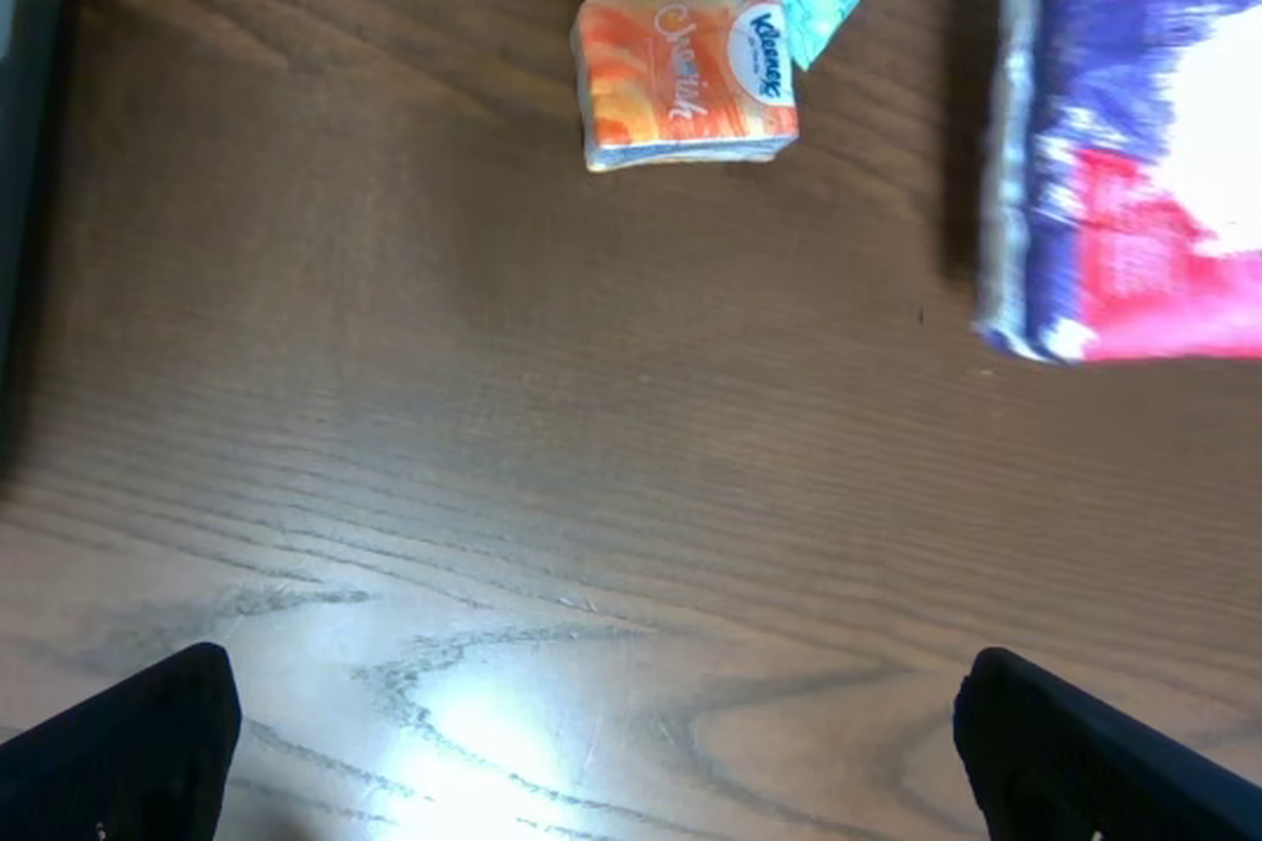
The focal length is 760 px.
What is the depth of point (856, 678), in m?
0.319
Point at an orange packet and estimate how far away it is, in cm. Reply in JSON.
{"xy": [683, 61], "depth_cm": 24.9}
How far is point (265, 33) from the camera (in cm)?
26.1
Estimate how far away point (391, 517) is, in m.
0.282
